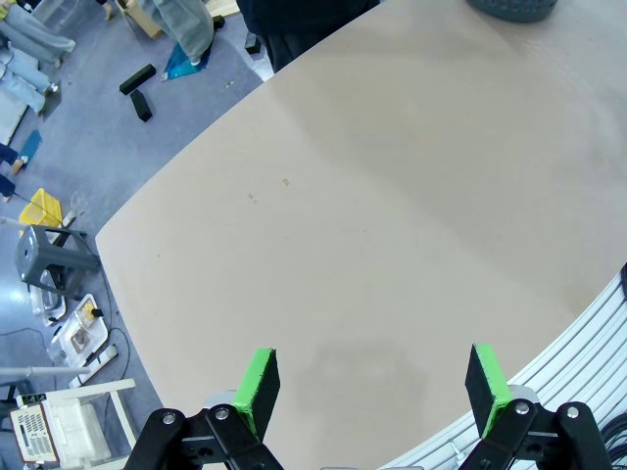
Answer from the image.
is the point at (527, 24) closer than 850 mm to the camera Yes.
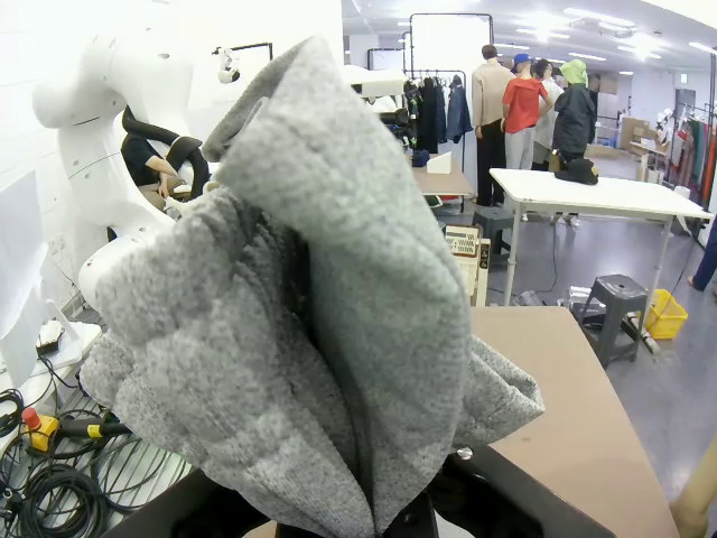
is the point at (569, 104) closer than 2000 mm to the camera No.
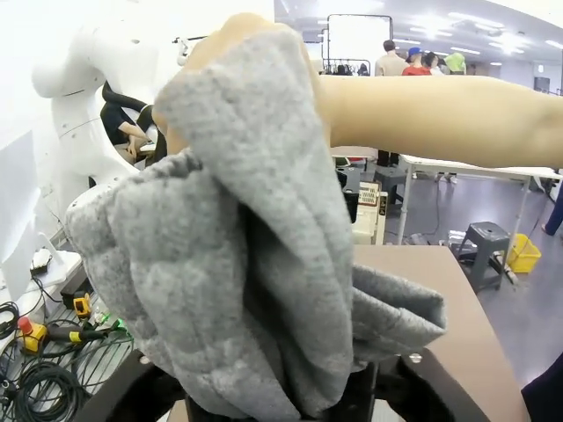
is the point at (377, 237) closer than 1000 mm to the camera No.
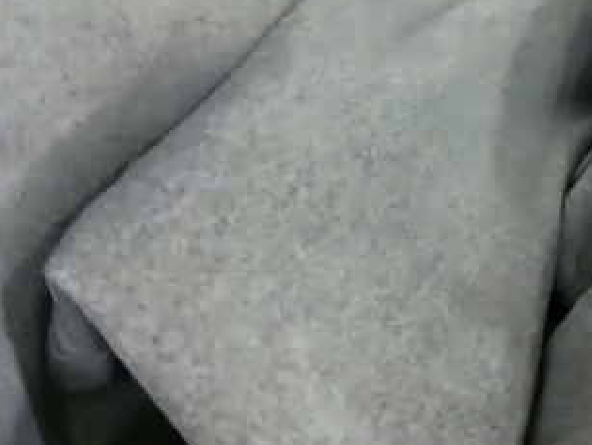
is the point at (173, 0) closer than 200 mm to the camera Yes.
